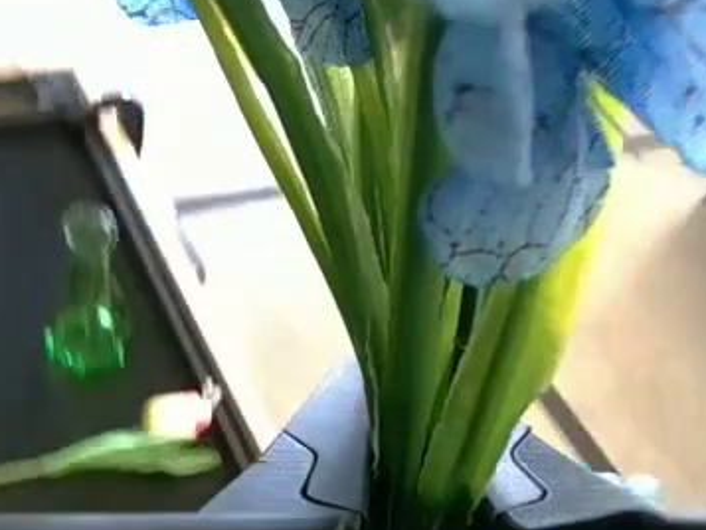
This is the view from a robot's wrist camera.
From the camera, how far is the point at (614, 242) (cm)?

228.8 centimeters

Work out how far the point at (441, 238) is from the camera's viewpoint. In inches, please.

2.5 inches

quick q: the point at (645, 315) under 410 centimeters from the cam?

yes

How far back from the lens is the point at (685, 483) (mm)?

1678 millimeters

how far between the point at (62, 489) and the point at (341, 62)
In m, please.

0.436 meters

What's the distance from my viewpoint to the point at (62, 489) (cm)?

42.1 centimeters

